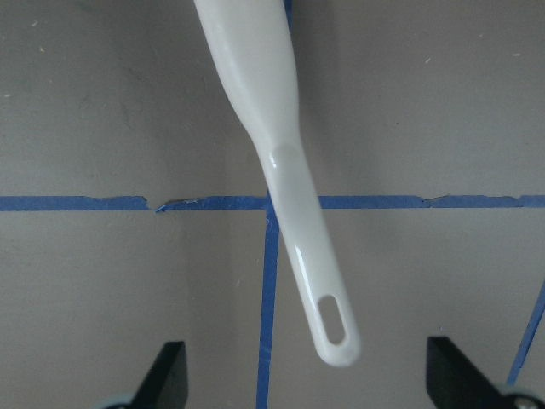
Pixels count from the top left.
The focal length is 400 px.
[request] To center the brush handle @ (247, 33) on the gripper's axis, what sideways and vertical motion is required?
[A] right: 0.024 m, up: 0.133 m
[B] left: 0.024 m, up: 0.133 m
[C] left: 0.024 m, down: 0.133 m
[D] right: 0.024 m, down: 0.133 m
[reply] [B]
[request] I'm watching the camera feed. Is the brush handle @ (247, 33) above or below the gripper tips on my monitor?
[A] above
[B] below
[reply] [A]
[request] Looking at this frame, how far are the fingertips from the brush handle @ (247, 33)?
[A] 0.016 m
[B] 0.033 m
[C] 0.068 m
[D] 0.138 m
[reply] [D]
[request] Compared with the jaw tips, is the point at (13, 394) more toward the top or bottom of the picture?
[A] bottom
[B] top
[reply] [A]
